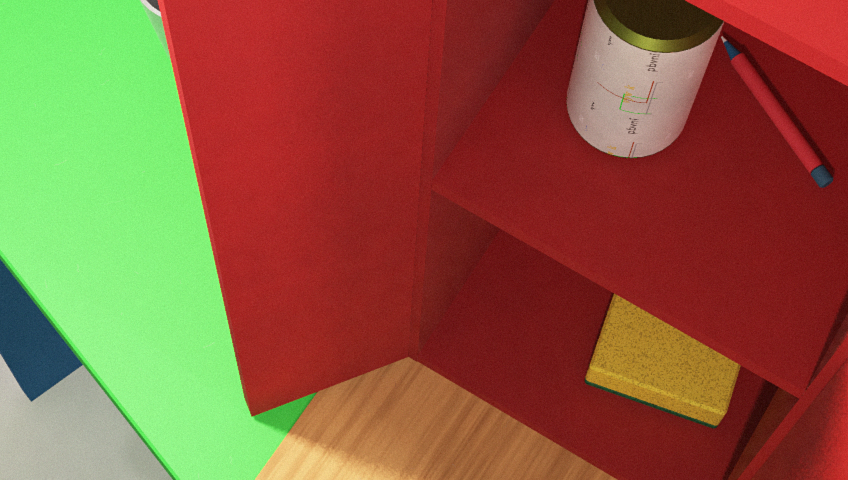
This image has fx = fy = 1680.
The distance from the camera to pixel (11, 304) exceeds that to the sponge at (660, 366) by 0.710 meters.
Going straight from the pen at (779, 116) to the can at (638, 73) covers 0.127 meters.
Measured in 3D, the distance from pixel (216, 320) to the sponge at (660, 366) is 0.308 meters.
